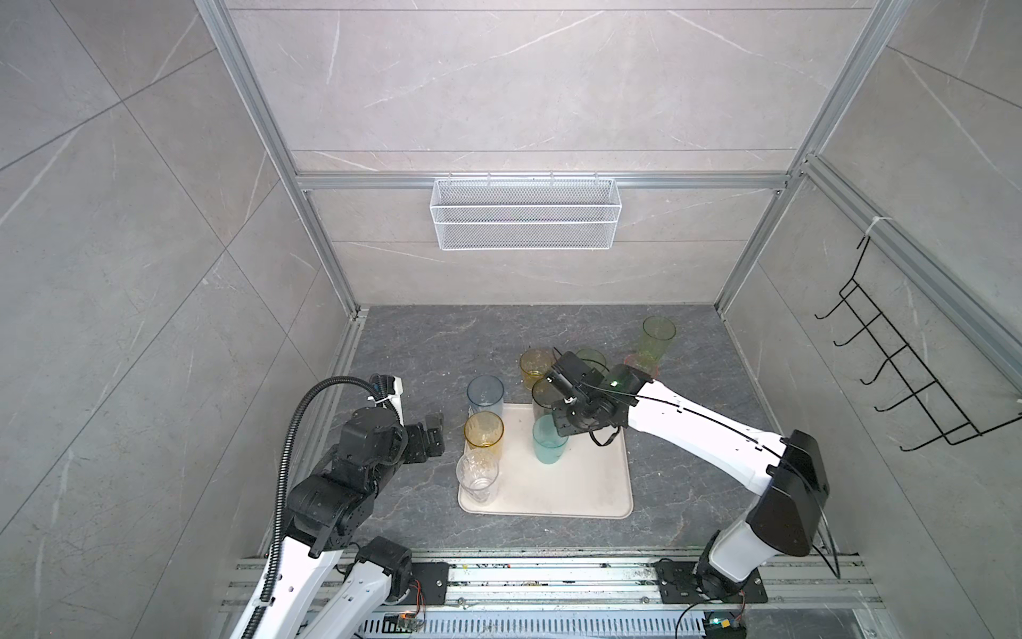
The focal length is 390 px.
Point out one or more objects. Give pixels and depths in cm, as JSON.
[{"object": "short clear glass", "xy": [477, 467], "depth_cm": 84.9}, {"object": "tall blue glass", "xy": [486, 388], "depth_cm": 87.4}]
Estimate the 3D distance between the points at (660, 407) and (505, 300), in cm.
80.8
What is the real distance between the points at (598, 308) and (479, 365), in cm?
42.4
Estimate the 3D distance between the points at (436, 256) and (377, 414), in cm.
72.4
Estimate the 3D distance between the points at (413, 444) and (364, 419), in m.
0.141
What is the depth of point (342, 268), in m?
1.163
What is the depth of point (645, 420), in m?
0.532
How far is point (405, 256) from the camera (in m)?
1.125
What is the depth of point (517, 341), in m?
1.149
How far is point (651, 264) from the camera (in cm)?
116.2
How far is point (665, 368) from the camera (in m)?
1.086
